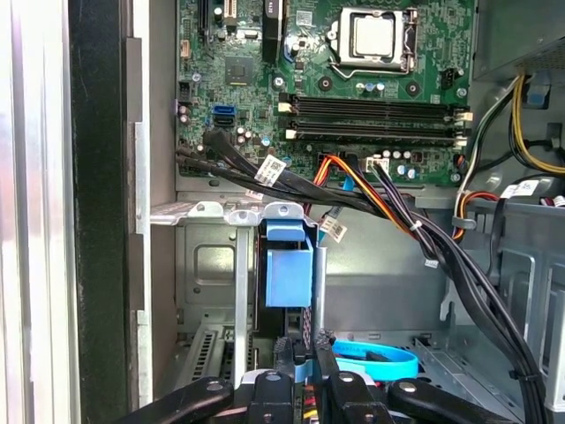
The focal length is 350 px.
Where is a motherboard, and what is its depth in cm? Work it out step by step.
Pixel: (309, 79)
Opposite edges: (177, 89), (467, 92)
Size in the image = sqrt((467 - 177)^2 + (92 - 89)^2) = 290 px
Real size: about 24.1 cm
Depth = focal length * real size / size in the image = 350 * 24.1 / 290 = 29.1 cm
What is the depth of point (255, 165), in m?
0.229
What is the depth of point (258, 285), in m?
0.162
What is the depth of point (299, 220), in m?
0.158
